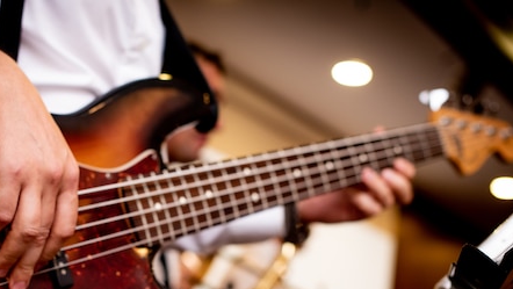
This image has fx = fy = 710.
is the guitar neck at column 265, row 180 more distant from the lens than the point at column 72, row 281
yes
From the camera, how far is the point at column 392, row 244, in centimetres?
around 236.8 cm
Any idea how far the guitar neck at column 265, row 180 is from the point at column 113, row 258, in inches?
around 8.1 in
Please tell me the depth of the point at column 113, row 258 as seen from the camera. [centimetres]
around 65.2 cm
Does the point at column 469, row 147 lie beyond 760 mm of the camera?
yes
